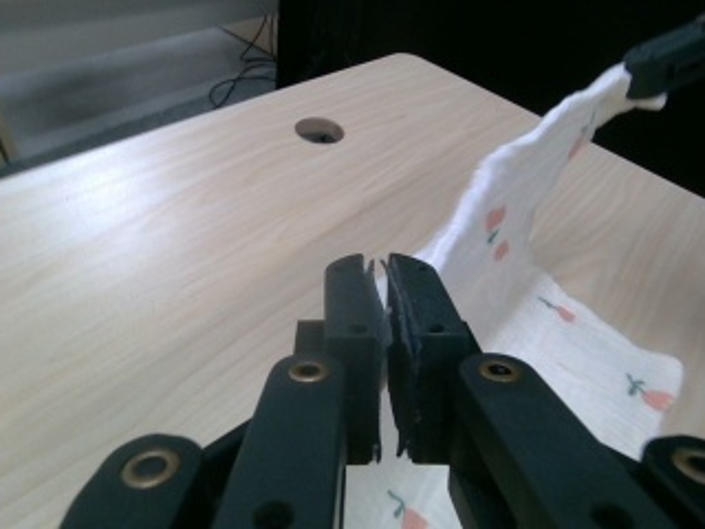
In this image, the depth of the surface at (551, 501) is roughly 4.9 centimetres.
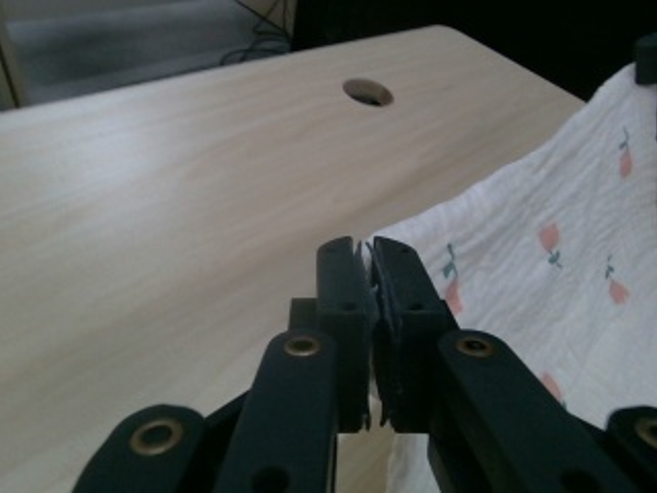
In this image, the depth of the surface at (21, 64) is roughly 134.6 centimetres.
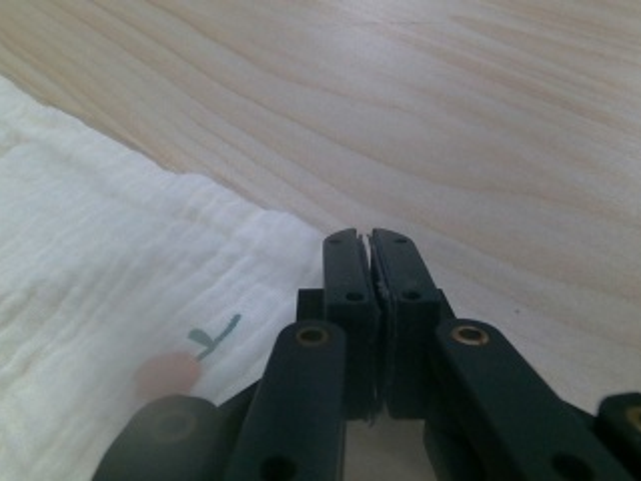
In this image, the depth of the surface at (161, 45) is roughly 17.0 centimetres.
